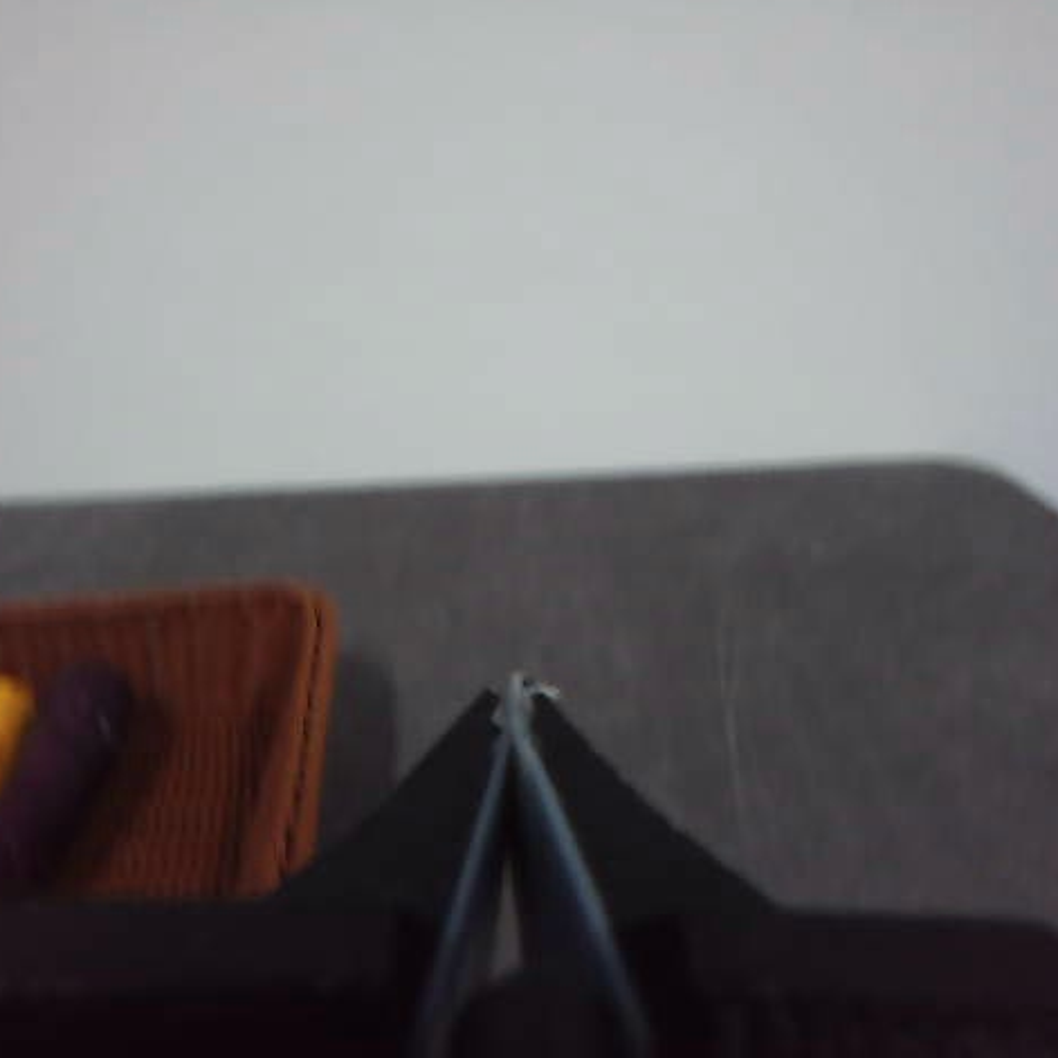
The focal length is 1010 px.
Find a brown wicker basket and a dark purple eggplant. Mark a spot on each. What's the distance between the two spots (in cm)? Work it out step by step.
Brown wicker basket: pixel (203, 812), depth ≈ 41.5 cm
Dark purple eggplant: pixel (19, 845), depth ≈ 34.7 cm
Offset in the image plane ≈ 4.2 cm
Depth offset = 41.5 - 34.7 = 6.8 cm
Straight-line distance = √(offset in the image plane² + depth offset²) = √(4.2² + 6.8²) = 8.0 cm
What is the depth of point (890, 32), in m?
0.649
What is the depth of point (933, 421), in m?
0.779
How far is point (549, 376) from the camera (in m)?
0.748
